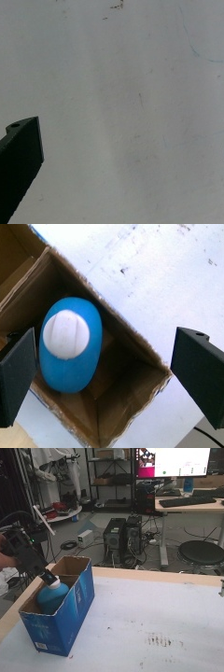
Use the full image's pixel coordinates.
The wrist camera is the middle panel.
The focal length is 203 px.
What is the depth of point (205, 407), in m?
0.080
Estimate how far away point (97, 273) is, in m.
0.338
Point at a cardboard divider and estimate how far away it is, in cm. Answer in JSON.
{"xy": [15, 301], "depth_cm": 19.4}
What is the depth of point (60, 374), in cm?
16.1
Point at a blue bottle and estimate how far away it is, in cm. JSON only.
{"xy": [70, 346], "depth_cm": 13.7}
